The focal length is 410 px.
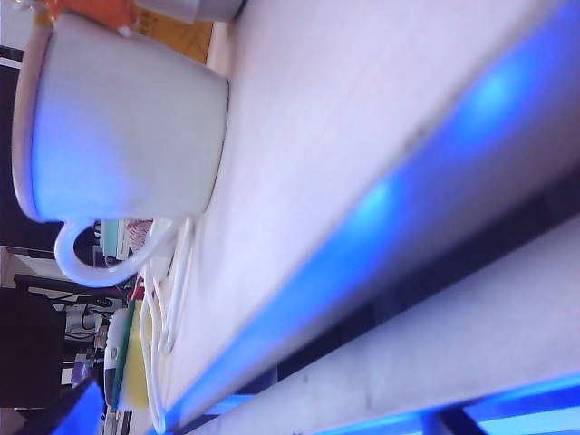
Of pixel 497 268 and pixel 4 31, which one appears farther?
pixel 4 31

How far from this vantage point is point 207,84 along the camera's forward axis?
0.191 meters

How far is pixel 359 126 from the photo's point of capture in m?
0.065

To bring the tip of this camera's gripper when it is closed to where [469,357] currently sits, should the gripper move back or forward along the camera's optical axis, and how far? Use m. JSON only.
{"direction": "back", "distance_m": 0.022}

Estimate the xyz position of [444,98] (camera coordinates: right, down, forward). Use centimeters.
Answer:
(1.7, -1.3, 4.7)

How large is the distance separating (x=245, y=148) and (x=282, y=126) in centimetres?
4.2

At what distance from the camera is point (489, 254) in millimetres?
74

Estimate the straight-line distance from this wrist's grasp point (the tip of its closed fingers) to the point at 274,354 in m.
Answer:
0.035

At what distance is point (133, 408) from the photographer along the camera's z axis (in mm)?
372

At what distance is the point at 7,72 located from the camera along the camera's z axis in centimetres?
55.4

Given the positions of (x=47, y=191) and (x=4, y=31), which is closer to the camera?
(x=47, y=191)

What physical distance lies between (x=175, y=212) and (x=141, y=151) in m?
0.042

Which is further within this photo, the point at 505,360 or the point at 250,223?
the point at 250,223

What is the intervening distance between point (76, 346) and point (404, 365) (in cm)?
180.1

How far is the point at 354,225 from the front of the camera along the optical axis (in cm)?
6.7

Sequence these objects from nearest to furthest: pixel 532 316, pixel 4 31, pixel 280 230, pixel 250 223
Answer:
pixel 532 316 < pixel 280 230 < pixel 250 223 < pixel 4 31

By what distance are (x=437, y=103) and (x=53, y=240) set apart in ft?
3.270

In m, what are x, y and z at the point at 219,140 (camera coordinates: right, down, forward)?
(-0.035, -0.035, 0.191)

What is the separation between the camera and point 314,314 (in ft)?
0.332

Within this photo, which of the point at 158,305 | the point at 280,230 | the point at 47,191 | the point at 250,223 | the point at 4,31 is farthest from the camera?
the point at 4,31

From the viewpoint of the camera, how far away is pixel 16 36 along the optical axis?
0.549 metres

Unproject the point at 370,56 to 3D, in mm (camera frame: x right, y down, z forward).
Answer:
(12, -25, 65)

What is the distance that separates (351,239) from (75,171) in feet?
0.469

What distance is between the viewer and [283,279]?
8.8cm

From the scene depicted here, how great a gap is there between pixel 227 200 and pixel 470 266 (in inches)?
4.15

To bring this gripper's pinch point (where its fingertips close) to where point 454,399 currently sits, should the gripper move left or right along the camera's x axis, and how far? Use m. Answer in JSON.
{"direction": "right", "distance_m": 0.038}

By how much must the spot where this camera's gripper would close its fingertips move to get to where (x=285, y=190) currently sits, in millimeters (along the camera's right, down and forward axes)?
(7, -43, 0)
